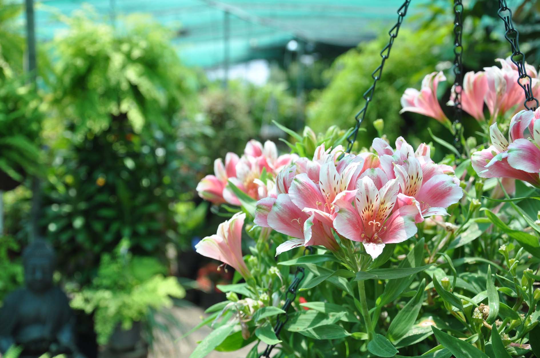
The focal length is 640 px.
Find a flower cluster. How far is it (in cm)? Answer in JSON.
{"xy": [358, 197], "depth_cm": 45.9}
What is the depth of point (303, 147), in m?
0.523
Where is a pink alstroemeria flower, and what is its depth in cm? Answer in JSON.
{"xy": [375, 216], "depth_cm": 46.1}
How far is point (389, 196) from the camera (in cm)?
45.8
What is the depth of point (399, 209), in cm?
45.9
